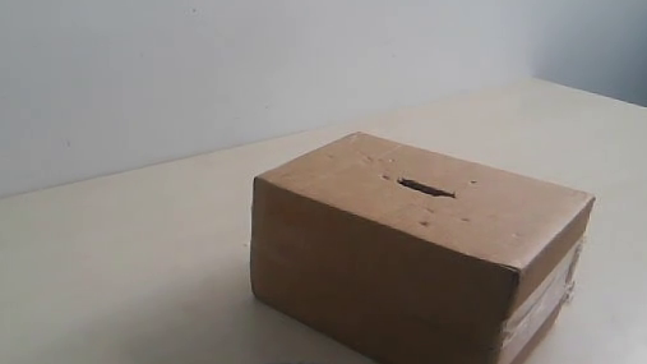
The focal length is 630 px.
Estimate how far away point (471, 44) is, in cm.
94.4
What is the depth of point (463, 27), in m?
0.916
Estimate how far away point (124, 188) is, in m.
0.673
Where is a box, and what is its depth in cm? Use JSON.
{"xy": [430, 259], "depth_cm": 37.1}
